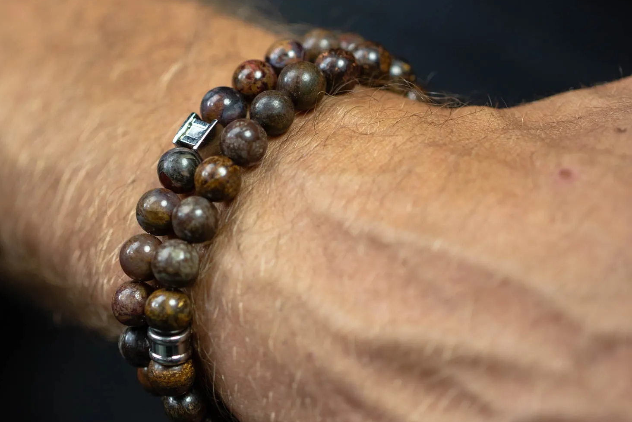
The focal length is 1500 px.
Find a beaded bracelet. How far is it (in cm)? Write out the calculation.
Position in the image: (220, 183)
Edge pixels: (139, 381), (314, 31)
Size in the image = √((314 − 139)² + (381 − 31)²) = 391 px
Physical size ≈ 6.6 cm
Distance = focal length × physical size / size in the image = 1500 × 6.6 / 391 = 25.3 cm
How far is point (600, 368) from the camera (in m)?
0.208
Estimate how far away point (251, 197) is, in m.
0.251
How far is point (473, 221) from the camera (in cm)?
22.4
